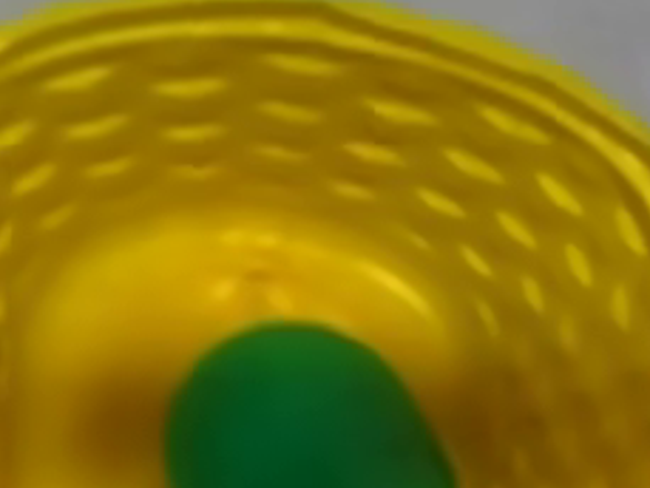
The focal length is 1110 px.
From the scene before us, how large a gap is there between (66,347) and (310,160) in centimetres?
8.5

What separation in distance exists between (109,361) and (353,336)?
0.069 meters

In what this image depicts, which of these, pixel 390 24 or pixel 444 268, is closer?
pixel 390 24

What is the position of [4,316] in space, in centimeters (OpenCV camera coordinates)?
(-8.4, 1.8, 28.0)

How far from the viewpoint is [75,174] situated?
276 mm

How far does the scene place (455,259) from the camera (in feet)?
1.007

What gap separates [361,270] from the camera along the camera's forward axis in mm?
317

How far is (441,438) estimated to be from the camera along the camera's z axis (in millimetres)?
306

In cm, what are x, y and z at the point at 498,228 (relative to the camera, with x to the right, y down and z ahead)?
(4.5, -0.4, 28.7)

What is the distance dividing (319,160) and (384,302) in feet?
0.165

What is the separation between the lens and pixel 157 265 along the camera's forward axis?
31.0 centimetres

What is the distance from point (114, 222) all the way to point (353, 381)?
0.260ft

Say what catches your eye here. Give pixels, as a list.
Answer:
- green pear (285, 441)

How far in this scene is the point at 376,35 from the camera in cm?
23.4

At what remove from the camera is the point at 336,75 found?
0.251m

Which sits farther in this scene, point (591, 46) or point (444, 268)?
point (591, 46)

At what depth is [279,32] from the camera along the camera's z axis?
236 mm
